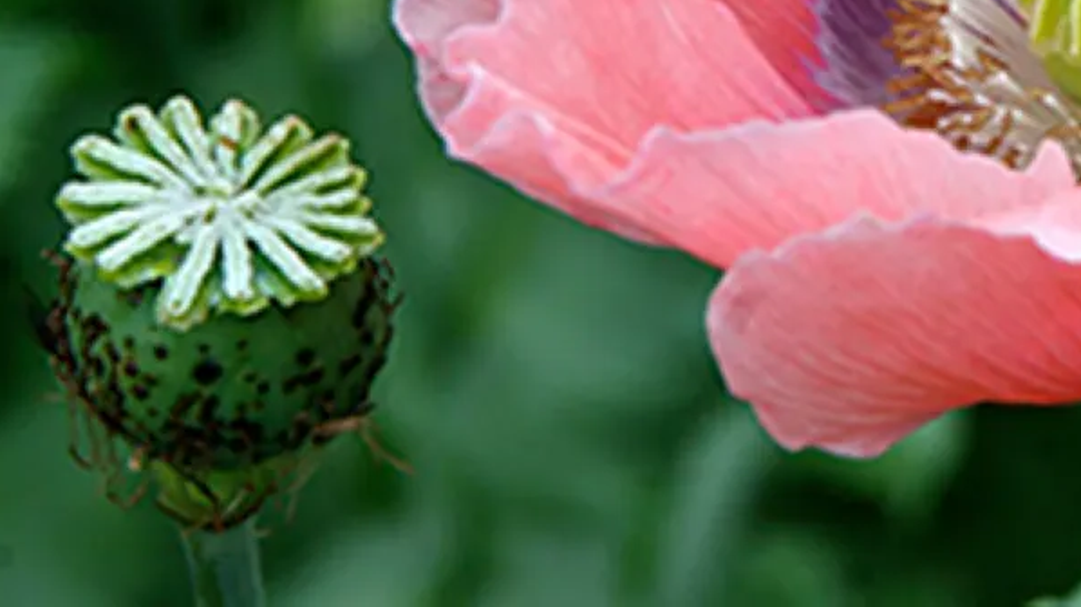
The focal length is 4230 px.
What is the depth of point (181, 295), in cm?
24.5
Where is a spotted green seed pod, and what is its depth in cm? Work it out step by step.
Pixel: (221, 302)
Opposite edges: (216, 114), (225, 522)
Apparent span = sqrt((225 - 216)^2 + (522 - 114)^2) = 408 px
Actual span: about 2.4 cm
Distance = focal length * actual span / apparent span = 4230 * 2.4 / 408 = 24.9 cm
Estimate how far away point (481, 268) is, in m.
0.542
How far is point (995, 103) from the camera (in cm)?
30.9
